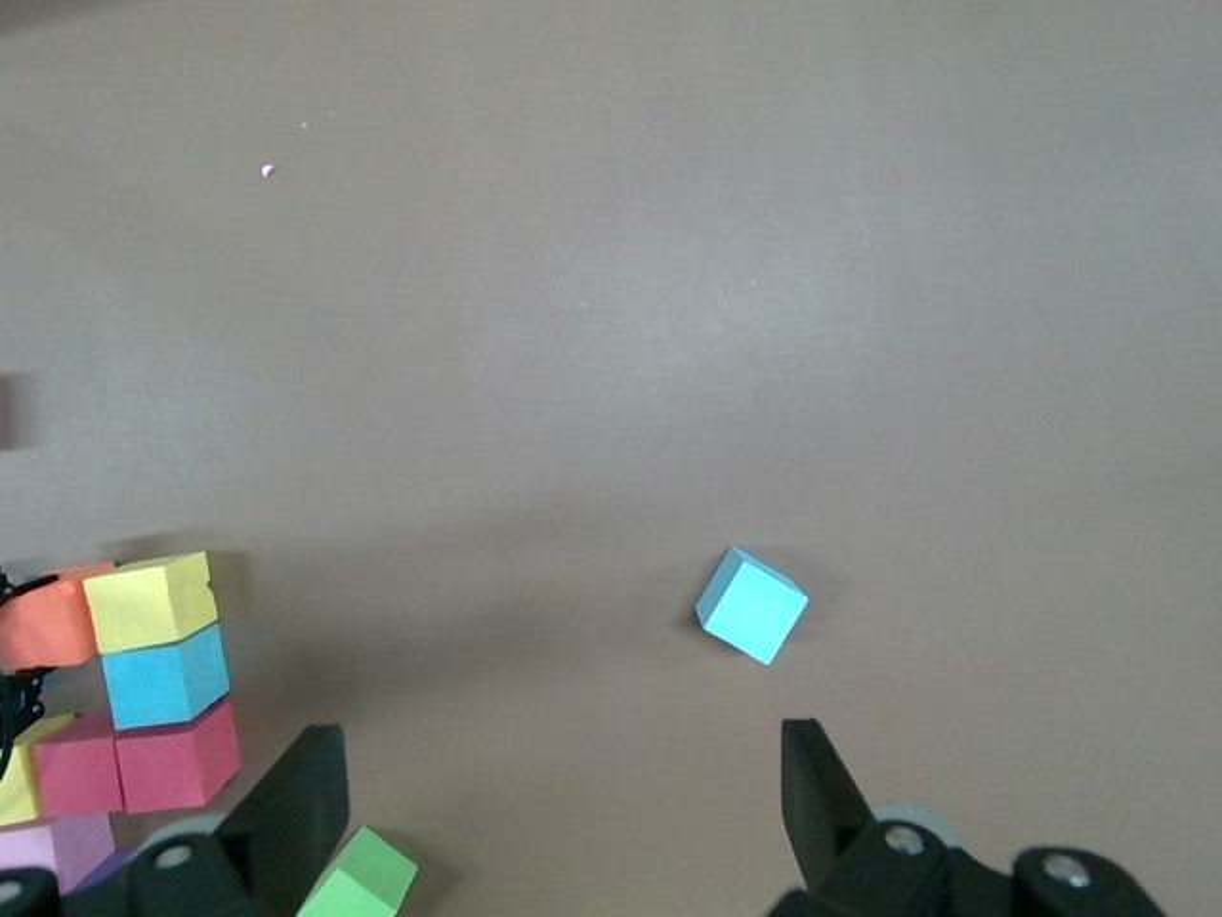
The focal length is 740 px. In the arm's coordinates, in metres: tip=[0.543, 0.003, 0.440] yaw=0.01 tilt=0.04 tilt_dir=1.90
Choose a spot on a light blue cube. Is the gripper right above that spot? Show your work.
Light blue cube: at (749, 606)
Where the gripper would land: (604, 493)
Offset right in the picture ≈ 0.108 m
Offset up in the picture ≈ -0.080 m
Picture right, in the arm's axes = (cos(yaw), sin(yaw)) = (cos(0.01), sin(0.01)) = (1.000, 0.010)
Picture up, in the arm's axes = (-sin(yaw), cos(yaw)) = (-0.010, 1.000)
Move = offset right × picture right + offset up × picture up = 0.108 × (1.000, 0.010) + (-0.080) × (-0.010, 1.000) = (0.109, -0.079) m
Target = tip + move = (0.543, 0.003) + (0.109, -0.079) = (0.652, -0.076) m
Length of the move = √(0.109² + (-0.079)²) = 0.135 m
Lined up (within 0.02 m)? 0.135 ≥ 0.02, so no
